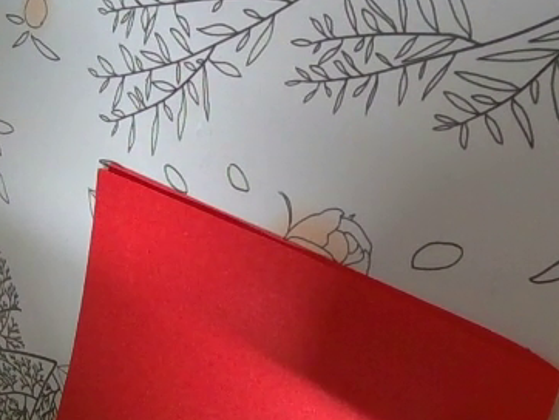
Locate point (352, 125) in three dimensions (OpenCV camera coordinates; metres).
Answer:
(0.012, -0.013, 0.097)

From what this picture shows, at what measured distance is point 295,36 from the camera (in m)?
0.102

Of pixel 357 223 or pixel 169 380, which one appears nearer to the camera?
pixel 357 223

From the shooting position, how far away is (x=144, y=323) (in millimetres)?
128

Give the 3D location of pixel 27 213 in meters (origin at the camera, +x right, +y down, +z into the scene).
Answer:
(-0.062, 0.001, 0.150)

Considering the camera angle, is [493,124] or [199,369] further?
[199,369]

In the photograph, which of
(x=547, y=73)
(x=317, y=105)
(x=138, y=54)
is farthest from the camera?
(x=138, y=54)

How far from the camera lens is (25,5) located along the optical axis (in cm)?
14.3

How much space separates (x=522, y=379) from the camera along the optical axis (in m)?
0.085

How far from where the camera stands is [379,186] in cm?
9.6

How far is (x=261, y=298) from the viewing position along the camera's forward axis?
0.109m

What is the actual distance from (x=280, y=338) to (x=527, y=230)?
47 millimetres

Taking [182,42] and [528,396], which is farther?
[182,42]

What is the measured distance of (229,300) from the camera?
0.373ft

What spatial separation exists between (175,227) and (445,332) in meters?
0.057

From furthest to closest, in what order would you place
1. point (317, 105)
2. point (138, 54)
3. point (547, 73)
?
point (138, 54) > point (317, 105) > point (547, 73)

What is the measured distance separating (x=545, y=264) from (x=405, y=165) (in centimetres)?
2.5

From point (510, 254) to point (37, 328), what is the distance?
0.386ft

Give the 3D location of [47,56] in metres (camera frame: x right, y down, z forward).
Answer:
(-0.053, -0.035, 0.141)

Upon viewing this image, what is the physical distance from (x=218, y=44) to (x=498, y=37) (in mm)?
51

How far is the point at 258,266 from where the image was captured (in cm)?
10.9

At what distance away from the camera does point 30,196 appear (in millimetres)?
149

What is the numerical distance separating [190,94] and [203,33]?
0.038ft
